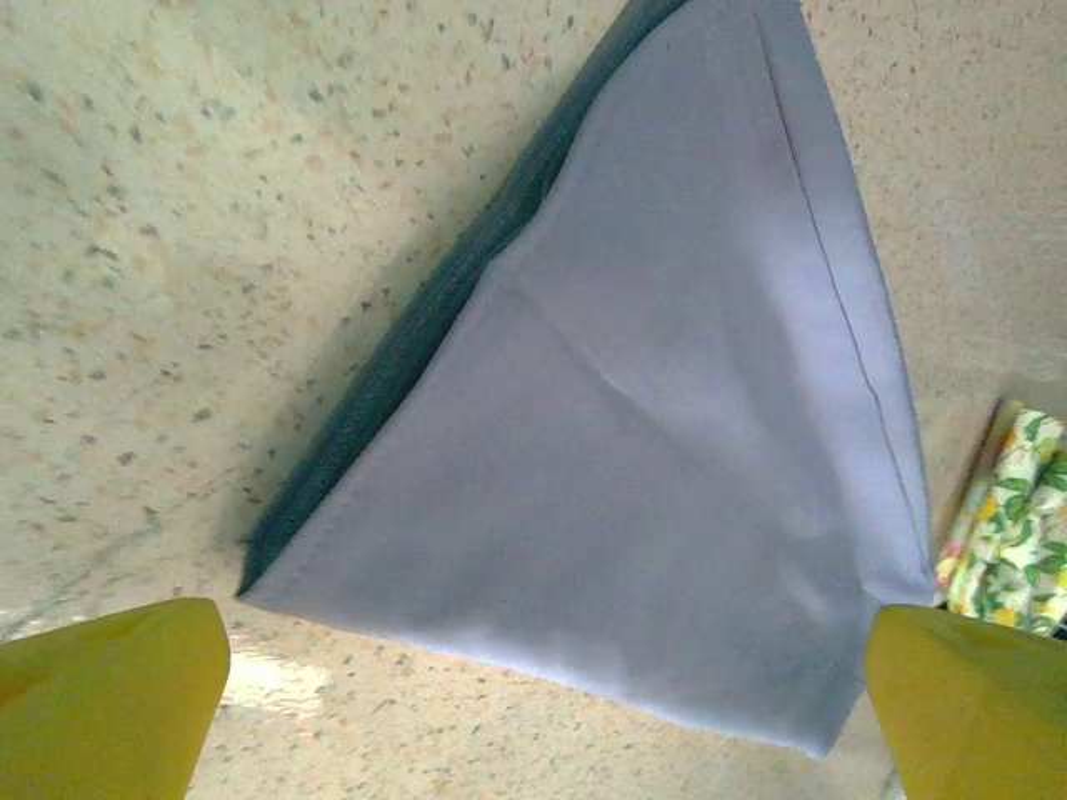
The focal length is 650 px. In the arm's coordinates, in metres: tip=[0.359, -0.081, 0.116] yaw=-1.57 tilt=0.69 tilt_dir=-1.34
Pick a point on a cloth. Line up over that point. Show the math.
Cloth: at (642, 490)
Going straight down, the gripper lands at: (297, 429)
Error right in the image ≈ 0.127 m
Error up in the image ≈ -0.054 m
Image right, in the arm's axes = (cos(yaw), sin(yaw)) = (cos(-1.57), sin(-1.57)) = (0.001, -1.000)
Image up, in the arm's axes = (-sin(yaw), cos(yaw)) = (1.000, 0.001)
Move = error right × image right + error up × image up = 0.127 × (0.001, -1.000) + (-0.054) × (1.000, 0.001) = (-0.054, -0.127) m
New position = tip + move = (0.359, -0.081) + (-0.054, -0.127) = (0.305, -0.208) m
Length of the move = √((-0.054)² + (-0.127)²) = 0.138 m
Lined up to begin with (within 0.02 m)? 0.138 ≥ 0.02, so no
